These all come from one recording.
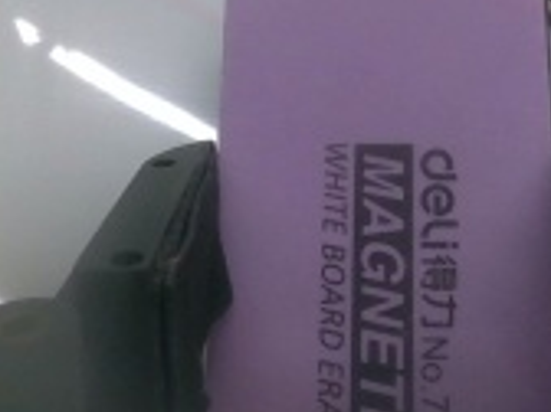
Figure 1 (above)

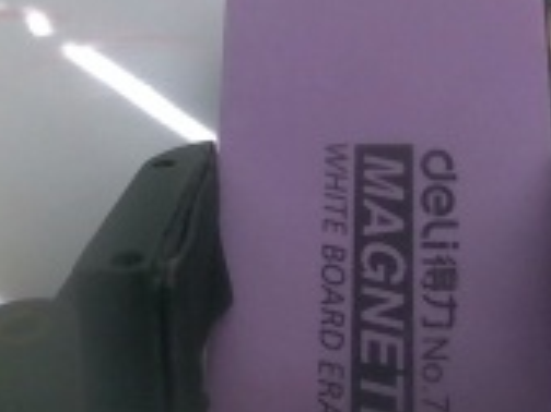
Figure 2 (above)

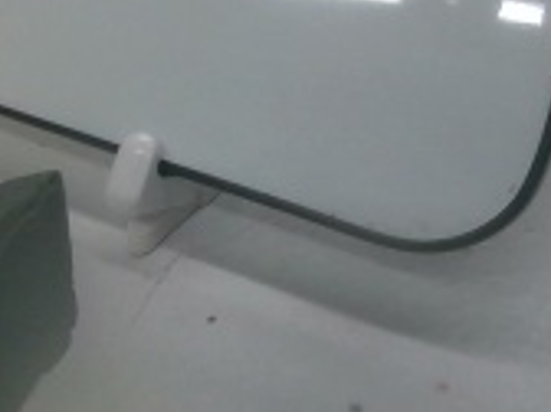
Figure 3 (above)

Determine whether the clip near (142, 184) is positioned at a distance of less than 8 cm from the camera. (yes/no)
No

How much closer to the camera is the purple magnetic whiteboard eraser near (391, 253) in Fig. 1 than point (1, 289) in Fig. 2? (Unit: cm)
3.0

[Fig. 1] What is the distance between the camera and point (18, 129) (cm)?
13.1

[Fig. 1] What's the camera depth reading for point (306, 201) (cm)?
9.4

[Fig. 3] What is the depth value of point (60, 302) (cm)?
9.5

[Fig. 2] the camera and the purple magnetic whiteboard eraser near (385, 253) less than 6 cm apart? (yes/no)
No

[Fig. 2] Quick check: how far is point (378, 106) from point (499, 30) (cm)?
2.0

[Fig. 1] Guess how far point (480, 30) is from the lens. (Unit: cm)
9.3

